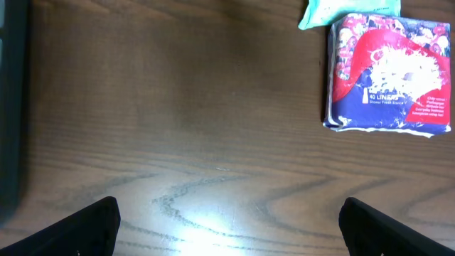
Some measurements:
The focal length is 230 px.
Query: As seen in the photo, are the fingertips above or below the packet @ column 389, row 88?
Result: below
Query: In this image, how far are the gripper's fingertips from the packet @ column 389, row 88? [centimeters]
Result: 23.2 centimetres
